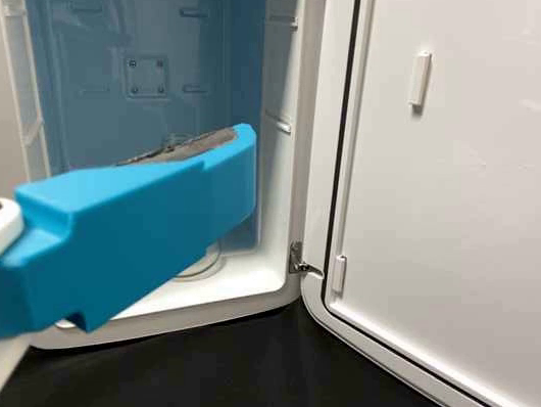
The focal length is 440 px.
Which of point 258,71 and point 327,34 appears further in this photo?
point 258,71

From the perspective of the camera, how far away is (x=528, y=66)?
0.257 metres

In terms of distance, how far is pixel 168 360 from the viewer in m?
0.391

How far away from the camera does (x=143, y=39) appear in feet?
1.634

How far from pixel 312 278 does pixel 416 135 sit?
0.556ft

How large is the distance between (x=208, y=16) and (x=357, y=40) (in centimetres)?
24.4

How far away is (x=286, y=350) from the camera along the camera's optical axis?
406mm

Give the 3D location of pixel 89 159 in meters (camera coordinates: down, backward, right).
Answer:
(-0.054, -0.537, -0.220)

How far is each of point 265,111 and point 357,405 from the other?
27.1 cm

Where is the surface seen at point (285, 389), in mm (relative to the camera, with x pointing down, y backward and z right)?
(150, -368, 12)

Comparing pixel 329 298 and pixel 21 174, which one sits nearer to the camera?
pixel 21 174

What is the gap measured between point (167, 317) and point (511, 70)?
33.6 centimetres

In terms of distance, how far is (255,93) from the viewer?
463mm

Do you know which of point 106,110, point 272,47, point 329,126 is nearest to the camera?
point 329,126

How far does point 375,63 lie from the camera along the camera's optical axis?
1.064ft

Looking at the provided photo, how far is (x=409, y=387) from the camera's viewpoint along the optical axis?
0.373 metres

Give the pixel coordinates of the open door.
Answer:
(470, 169)

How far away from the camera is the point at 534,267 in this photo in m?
0.282
